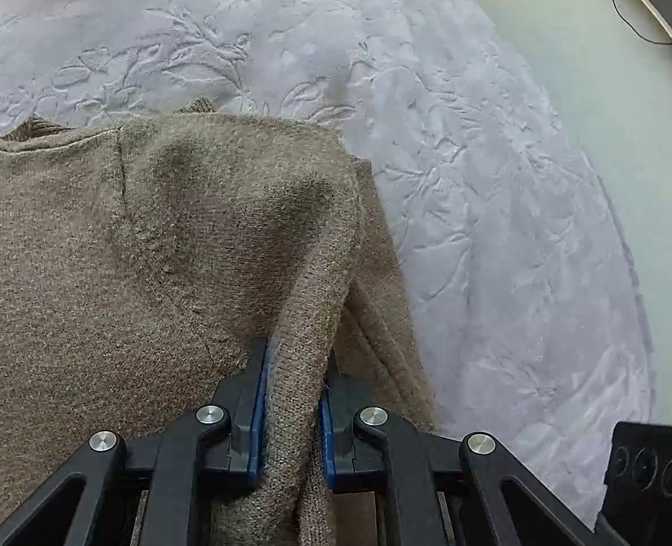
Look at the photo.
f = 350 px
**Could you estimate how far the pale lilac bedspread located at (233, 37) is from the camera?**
approx. 19.9 centimeters

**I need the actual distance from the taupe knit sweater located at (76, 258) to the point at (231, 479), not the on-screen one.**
approx. 8.6 centimeters

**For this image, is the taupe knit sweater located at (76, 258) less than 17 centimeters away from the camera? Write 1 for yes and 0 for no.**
1

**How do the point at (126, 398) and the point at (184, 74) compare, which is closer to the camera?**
the point at (126, 398)

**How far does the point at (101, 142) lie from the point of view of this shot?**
approx. 10.4 centimeters

